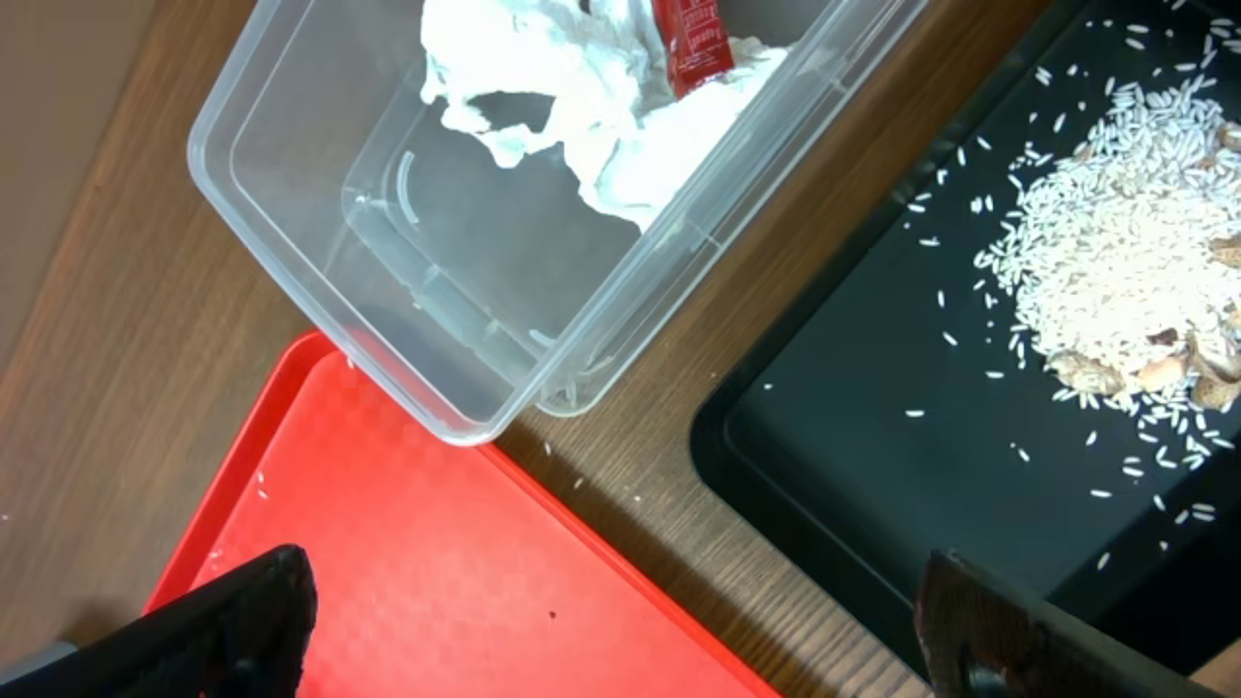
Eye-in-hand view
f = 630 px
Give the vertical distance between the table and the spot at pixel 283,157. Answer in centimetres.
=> about 6.7 cm
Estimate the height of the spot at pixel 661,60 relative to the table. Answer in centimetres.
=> about 2.0 cm
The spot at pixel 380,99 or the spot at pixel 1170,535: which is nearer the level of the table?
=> the spot at pixel 1170,535
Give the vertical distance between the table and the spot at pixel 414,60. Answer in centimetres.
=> about 2.0 cm
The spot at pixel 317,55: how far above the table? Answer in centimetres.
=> about 7.5 cm
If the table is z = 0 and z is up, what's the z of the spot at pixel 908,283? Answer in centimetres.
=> about 0.0 cm
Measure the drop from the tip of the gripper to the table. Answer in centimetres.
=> about 20.9 cm
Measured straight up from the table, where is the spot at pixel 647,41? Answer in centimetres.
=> about 2.1 cm
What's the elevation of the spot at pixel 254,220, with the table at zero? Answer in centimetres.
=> about 9.8 cm
